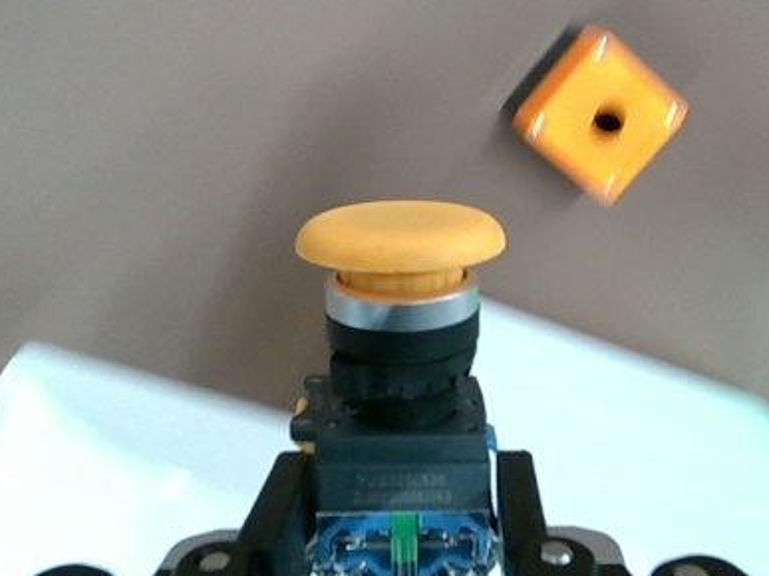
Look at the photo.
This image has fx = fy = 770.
With respect to the picture, does the yellow cap at pixel (390, 249) head down or up to reach the yellow button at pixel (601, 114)?
1) down 2) up
2
Okay, so there's the yellow button. Is the yellow cap at pixel (390, 249) farther from the camera than that, or closer?
1) farther 2) closer
2
If the yellow cap at pixel (390, 249) stays put, which way does the yellow button go to reach it, right or left?
1) left 2) right
1
